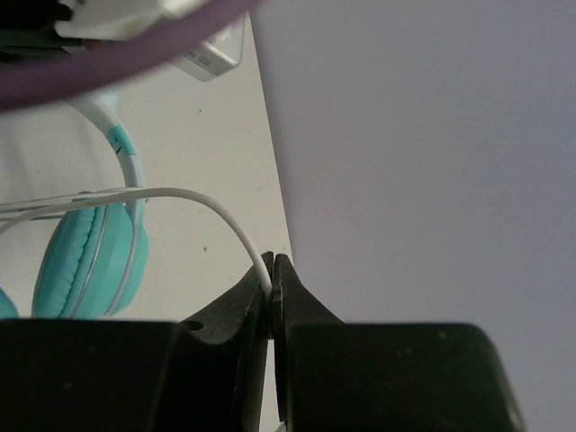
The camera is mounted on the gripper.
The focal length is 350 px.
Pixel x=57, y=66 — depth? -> Seen from the camera, pixel x=57, y=66 lies at a depth of 0.067 metres.
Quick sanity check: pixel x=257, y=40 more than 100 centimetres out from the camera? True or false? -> False.
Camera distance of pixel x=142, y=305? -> The distance from the camera to pixel x=142, y=305 is 0.443 metres.
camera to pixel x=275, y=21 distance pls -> Pixel x=275, y=21 has a depth from the camera of 0.621 metres.
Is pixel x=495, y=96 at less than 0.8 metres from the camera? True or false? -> True.
